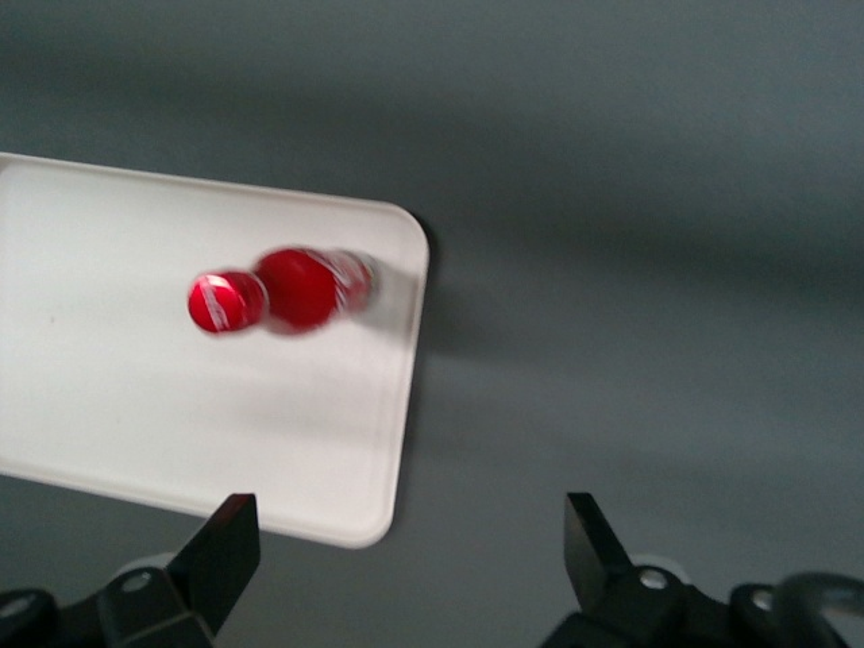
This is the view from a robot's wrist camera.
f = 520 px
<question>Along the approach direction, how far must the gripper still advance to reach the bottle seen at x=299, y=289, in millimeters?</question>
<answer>116 mm ahead.</answer>
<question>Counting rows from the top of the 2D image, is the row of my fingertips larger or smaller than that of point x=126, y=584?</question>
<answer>The row number is smaller for the fingertips.</answer>
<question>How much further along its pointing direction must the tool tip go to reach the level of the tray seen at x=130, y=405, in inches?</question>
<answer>Something like 10.4 in.</answer>
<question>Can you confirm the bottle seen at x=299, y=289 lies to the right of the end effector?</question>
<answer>No.</answer>
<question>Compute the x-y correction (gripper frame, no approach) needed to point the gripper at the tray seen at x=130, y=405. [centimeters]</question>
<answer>Go 24.5 cm to the left and 4.8 cm down.</answer>
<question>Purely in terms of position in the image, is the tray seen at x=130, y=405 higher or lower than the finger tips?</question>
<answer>In the image, the tray seen at x=130, y=405 appears higher than the finger tips.</answer>
